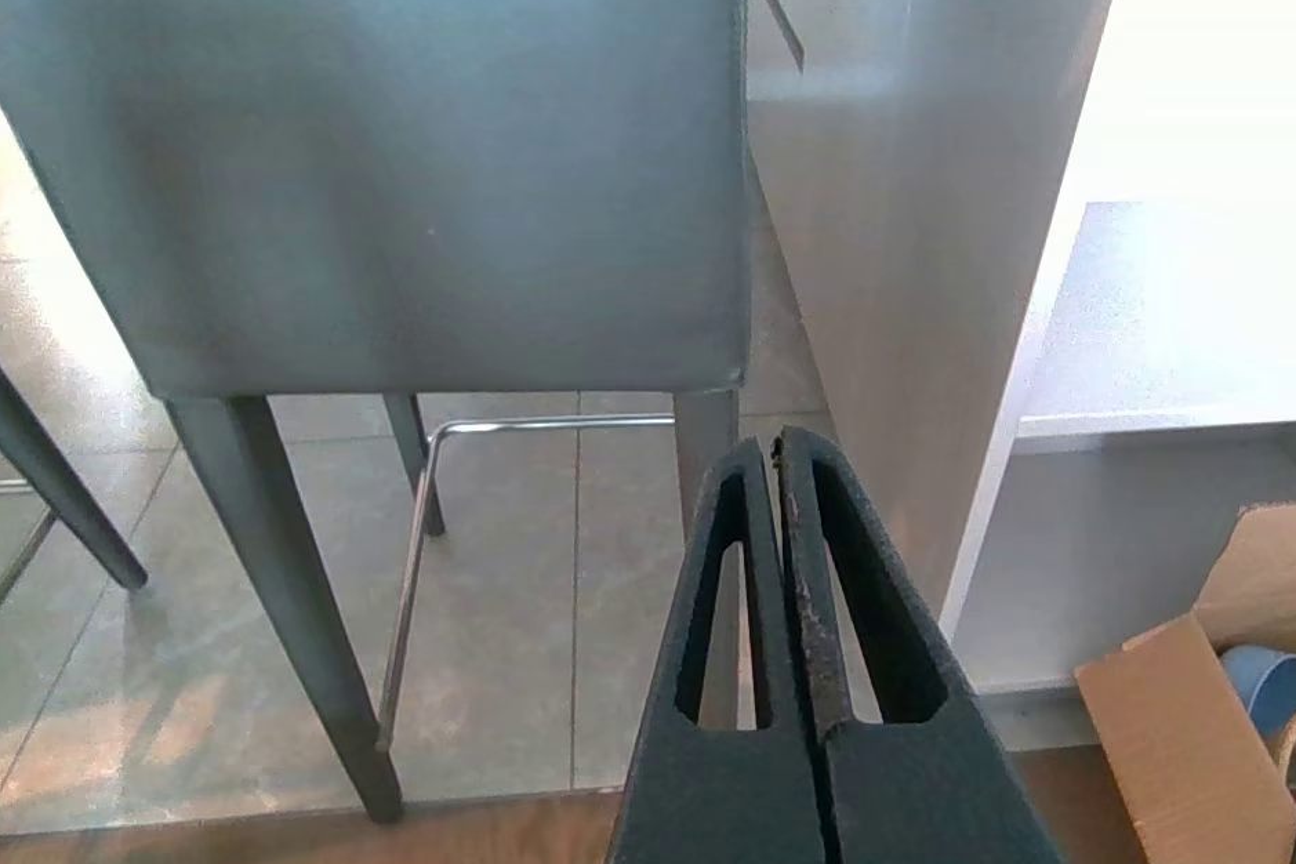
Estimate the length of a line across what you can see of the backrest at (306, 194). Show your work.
Physical size ≈ 36.2 cm
Opposite edges: (47, 194), (744, 194)
Size in the image = 744 - 47 = 697 px
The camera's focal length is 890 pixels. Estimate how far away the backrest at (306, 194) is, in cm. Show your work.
Distance from the camera = focal length × physical size / size in the image = 890 × 36.2 / 697 = 46.2 cm
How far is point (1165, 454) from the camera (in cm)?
109.0
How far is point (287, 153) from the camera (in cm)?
43.7
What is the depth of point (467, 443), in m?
1.31
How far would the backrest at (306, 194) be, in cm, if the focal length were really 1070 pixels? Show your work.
Distance from the camera = focal length × physical size / size in the image = 1070 × 36.2 / 697 = 55.6 cm
